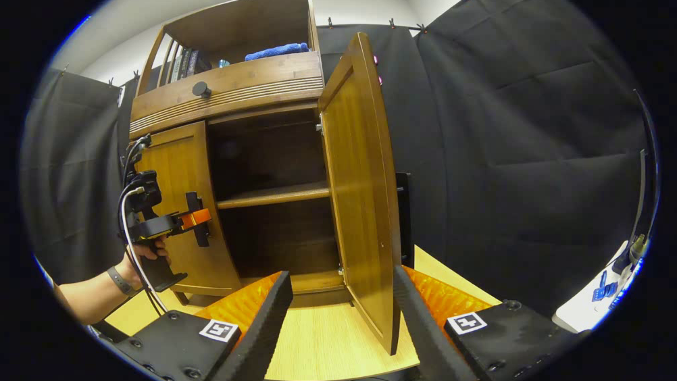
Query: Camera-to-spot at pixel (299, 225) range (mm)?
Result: 885 millimeters from the camera.
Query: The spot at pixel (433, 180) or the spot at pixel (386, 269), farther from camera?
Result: The spot at pixel (433, 180) is the farther one.
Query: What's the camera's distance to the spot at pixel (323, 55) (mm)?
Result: That's 924 millimeters.
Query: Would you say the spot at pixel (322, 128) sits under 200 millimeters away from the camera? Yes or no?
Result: No.
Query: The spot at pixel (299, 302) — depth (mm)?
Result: It's roughly 608 millimeters from the lens.
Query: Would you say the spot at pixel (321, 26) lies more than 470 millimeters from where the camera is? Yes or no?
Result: Yes.
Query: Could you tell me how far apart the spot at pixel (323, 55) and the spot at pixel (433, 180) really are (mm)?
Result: It's about 941 millimeters.
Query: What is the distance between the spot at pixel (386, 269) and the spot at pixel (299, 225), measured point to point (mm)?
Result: About 700 millimeters.
